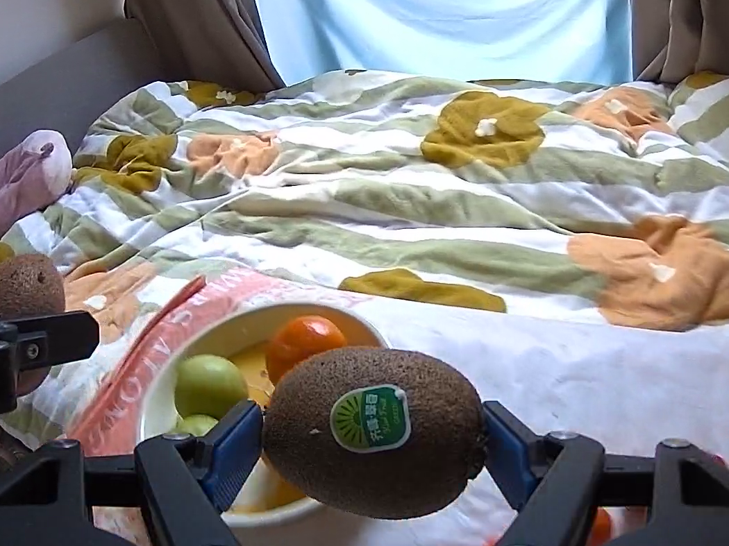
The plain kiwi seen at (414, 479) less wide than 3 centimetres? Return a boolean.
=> false
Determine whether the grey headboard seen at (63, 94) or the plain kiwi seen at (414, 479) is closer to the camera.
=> the plain kiwi
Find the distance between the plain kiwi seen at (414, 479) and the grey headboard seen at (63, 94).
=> 1526 millimetres
